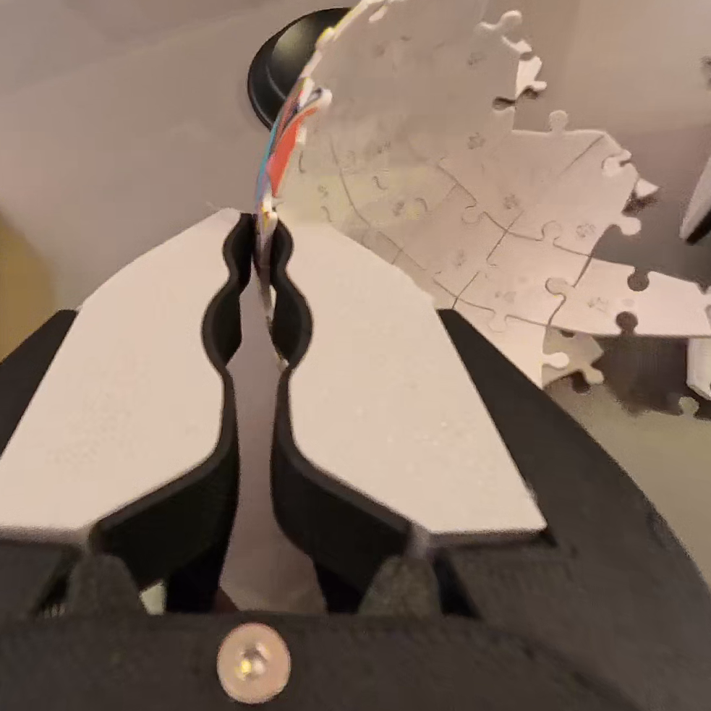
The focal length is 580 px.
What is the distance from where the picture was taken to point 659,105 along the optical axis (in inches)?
10.67

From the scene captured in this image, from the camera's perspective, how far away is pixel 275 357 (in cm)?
21.3

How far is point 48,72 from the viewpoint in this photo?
24.4 cm

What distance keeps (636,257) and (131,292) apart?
0.688ft

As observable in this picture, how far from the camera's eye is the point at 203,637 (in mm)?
54

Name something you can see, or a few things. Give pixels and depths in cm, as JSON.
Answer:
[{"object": "partly built puzzle ball", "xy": [448, 165], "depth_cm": 18.4}]

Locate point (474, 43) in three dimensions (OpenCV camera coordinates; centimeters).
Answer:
(3.2, -8.8, 15.6)

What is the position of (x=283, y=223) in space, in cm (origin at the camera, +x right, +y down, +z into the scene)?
(-1.5, -2.8, 11.3)

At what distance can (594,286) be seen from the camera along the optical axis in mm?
193

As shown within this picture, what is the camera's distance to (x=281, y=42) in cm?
24.8

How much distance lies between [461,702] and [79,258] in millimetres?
212

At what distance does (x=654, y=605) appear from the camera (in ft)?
0.221

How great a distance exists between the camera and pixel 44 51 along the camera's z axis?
9.75 inches
